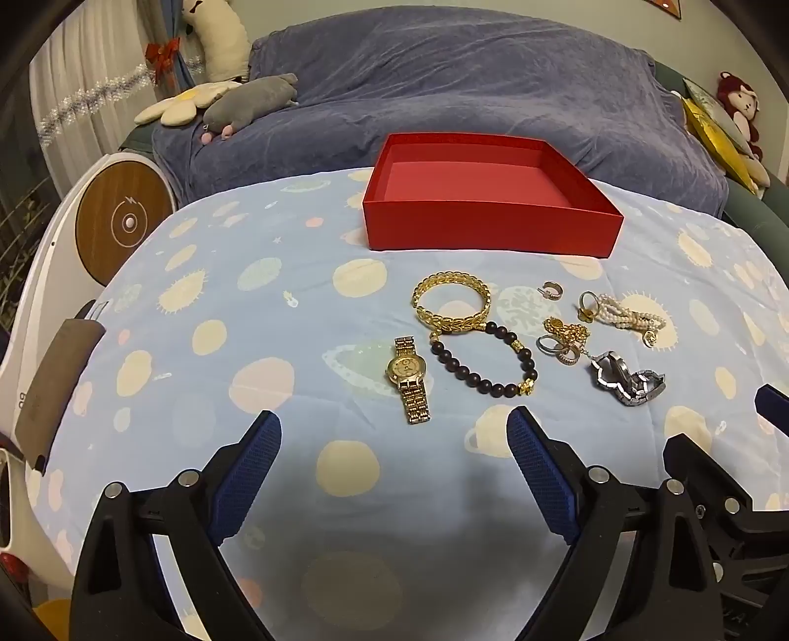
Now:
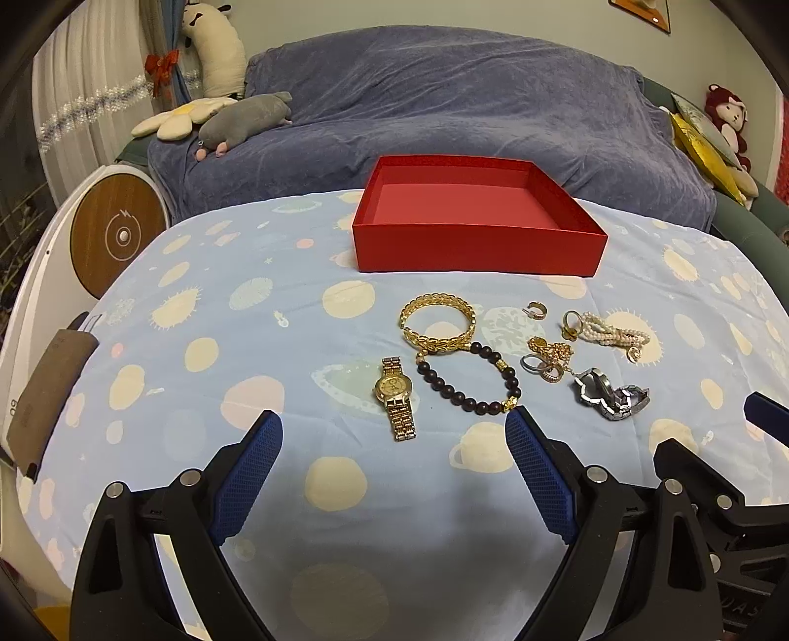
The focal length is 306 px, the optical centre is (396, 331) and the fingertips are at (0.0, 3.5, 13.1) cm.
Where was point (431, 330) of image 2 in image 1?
[445, 309]
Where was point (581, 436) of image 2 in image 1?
[597, 422]
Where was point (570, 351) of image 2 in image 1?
[586, 333]
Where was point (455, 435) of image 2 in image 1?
[471, 418]
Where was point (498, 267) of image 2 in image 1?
[513, 245]
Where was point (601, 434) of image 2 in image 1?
[617, 420]
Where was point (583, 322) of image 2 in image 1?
[599, 303]
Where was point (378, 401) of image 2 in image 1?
[391, 382]
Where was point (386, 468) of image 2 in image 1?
[400, 452]
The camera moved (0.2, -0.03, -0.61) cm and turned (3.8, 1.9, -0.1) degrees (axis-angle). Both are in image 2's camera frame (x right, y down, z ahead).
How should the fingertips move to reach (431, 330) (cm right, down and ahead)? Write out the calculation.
Match in image 1: (445, 309)
Lens distortion: small
With the camera's turn undone = (445, 309) rotated by (-3.8, -1.9, 0.1) degrees = (435, 329)
Shift in x = 435 - 431 = 4 px, too small to triangulate
Depth by eye ≈ 22.7 cm
Right of the camera = (x - centre x) × depth / focal length = (431 - 396) × 22.7 / 306 = 2.6 cm
Down from the camera = (y - centre y) × depth / focal length = (330 - 331) × 22.7 / 306 = -0.1 cm
Offset = (right, down, depth) - fingertips = (2.6, -0.1, 22.7) - (0.0, 3.5, 13.1) = (2.6, -3.6, 9.6) cm
If I closed now, would that point be between the fingertips? no
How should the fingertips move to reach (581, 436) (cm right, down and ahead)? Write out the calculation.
Match in image 1: (597, 422)
Lens distortion: too large to triangulate
Depth by eye ≈ 15.9 cm
Right of the camera ≈ 11.6 cm
Down from the camera ≈ 6.6 cm
Offset = (right, down, depth) - fingertips = (11.6, 6.6, 15.9) - (0.0, 3.5, 13.1) = (11.6, 3.1, 2.8) cm
If I closed now, would that point be between the fingertips? no
